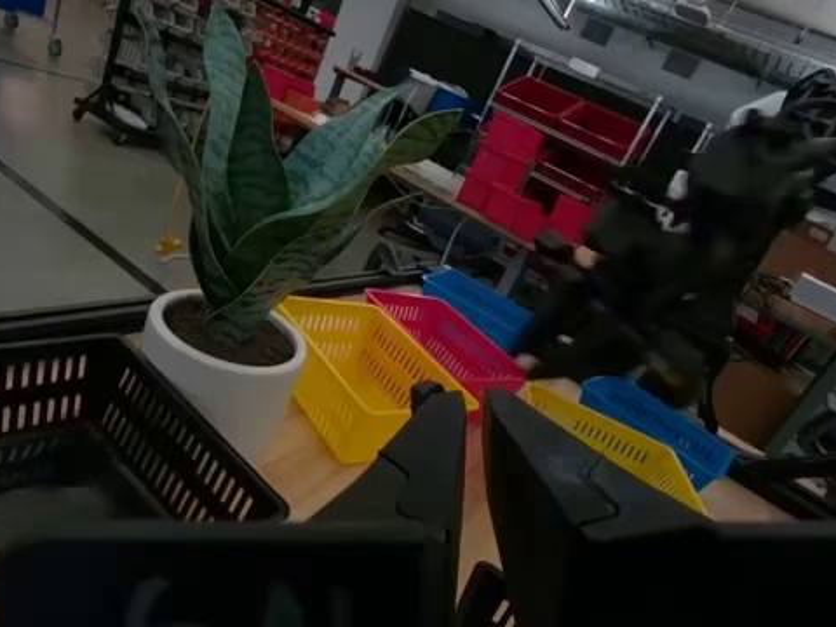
Prompt: Which way is the white pot at column 239, row 394, left or right of the gripper jaws? Answer in a sentence.
Response: Compared with the jaws, the white pot at column 239, row 394 is off to the left.

Prompt: Can you tell which is nearer the fingertips, the yellow basket at column 366, row 359 or the black basket at column 46, row 432? Answer in a sentence.
Response: Of the yellow basket at column 366, row 359 and the black basket at column 46, row 432, the one with less distance to the fingertips is the black basket.

Prompt: how far forward must the claw go to be level with the white pot at column 239, row 394
In centimetres, please. Answer in a sentence.
Response: Depth-wise, along the approach, the white pot at column 239, row 394 lies in front of the fingers by 17.2 cm.

